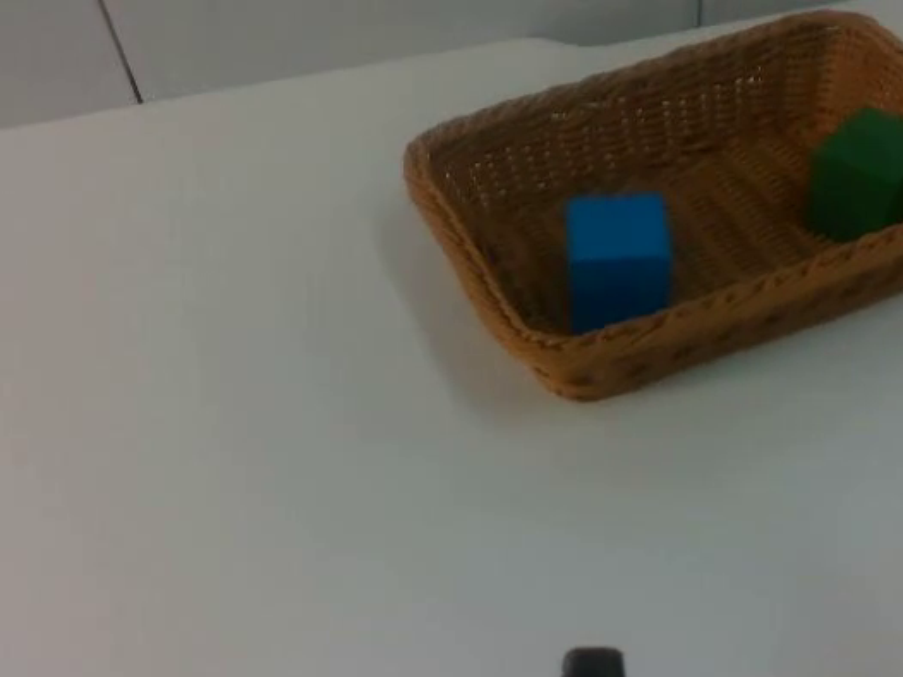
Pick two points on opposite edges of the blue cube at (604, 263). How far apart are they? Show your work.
Real size ~ 4.8 cm
Edge pixels: (569, 265), (670, 260)
Size in pixels = sqrt((670 - 569)**2 + (265 - 260)**2) = 101 px
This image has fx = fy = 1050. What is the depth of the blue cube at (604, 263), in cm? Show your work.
Depth = focal length * real size / size in pixels = 1050 * 4.8 / 101 = 49.9 cm
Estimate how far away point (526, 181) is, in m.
0.597
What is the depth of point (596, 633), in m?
0.441
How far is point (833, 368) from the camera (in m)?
0.533
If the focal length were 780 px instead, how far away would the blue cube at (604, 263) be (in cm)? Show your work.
Depth = focal length * real size / size in pixels = 780 * 4.8 / 101 = 37.1 cm
